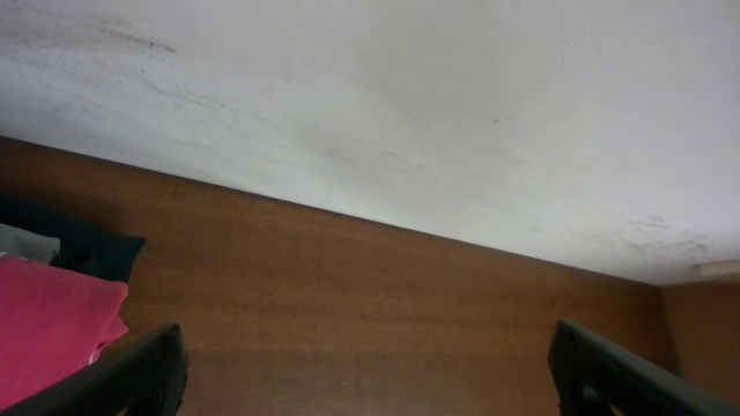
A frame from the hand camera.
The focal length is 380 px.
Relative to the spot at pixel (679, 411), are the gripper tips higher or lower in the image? higher
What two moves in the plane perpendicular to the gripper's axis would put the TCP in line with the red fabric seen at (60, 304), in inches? 5.5 to the left, 1.6 down
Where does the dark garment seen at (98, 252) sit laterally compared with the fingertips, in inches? 7.7 to the left
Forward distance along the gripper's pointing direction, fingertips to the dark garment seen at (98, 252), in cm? 15.6
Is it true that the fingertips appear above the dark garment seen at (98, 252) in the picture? no
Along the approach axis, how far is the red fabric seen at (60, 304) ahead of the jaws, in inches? 2.4
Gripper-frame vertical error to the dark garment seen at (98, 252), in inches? 2.9 down
